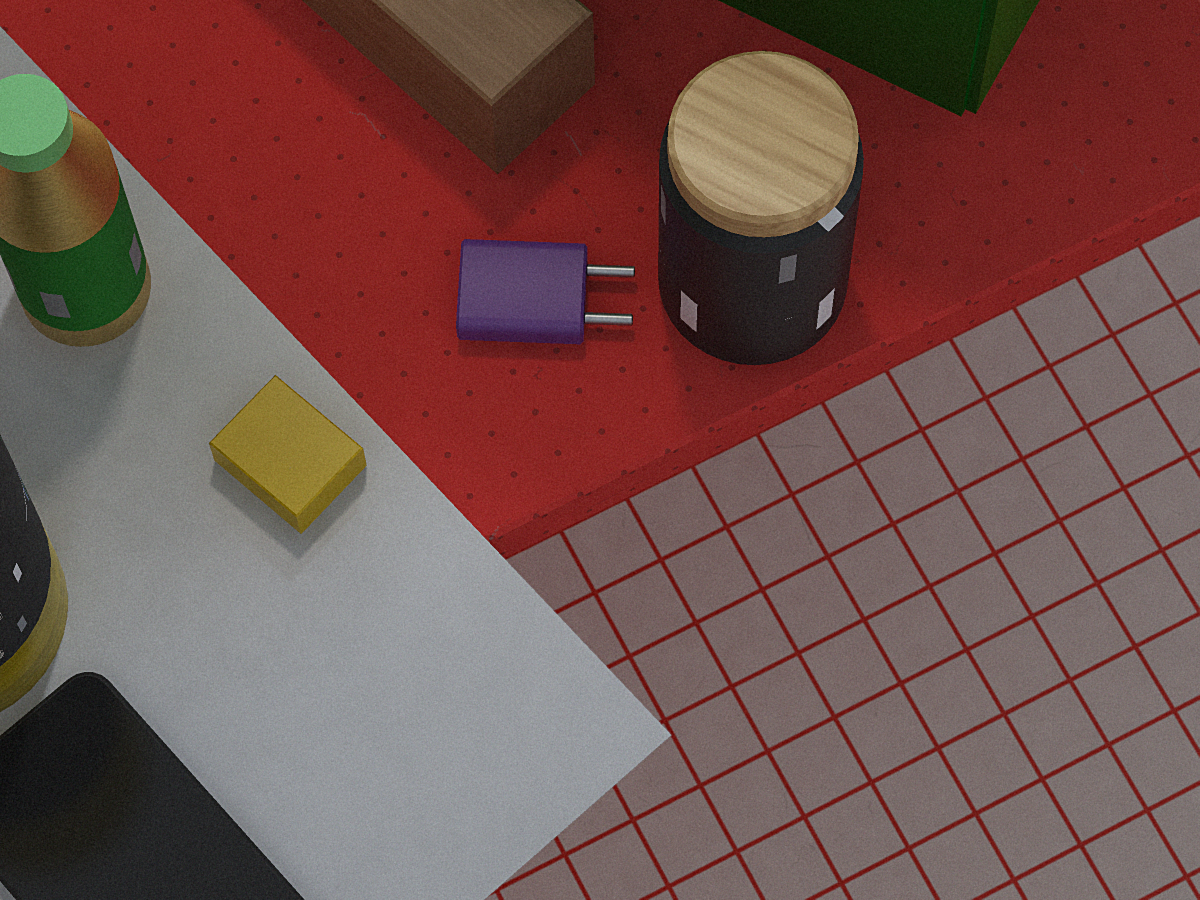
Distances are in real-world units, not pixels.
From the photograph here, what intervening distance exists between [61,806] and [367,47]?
30.7cm

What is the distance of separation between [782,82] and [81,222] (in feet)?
0.80

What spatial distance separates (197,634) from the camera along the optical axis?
4.169 ft

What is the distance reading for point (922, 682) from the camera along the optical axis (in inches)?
78.06

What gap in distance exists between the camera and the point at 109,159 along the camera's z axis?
1.22 metres

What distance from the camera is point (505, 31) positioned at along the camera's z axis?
1286 millimetres

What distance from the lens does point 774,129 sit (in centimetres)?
119.8

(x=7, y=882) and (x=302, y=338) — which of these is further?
(x=302, y=338)

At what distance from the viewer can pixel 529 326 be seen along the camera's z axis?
4.251ft

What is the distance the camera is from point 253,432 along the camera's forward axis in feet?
4.19

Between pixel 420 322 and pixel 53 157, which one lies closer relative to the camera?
pixel 53 157

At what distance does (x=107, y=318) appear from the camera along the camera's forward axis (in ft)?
4.24

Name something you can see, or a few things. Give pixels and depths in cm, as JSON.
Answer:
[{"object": "jar", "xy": [758, 207], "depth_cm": 118.8}, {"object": "bottle", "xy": [66, 219], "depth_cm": 121.4}]

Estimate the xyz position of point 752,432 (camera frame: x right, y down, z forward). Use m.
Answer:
(0.056, -0.006, 1.322)

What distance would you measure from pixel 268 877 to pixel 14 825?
90mm

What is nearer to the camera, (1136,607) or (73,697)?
(73,697)

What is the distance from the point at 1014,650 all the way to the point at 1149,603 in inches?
3.19

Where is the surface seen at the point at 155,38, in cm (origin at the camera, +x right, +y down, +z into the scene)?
(-16.8, -15.6, 135.4)
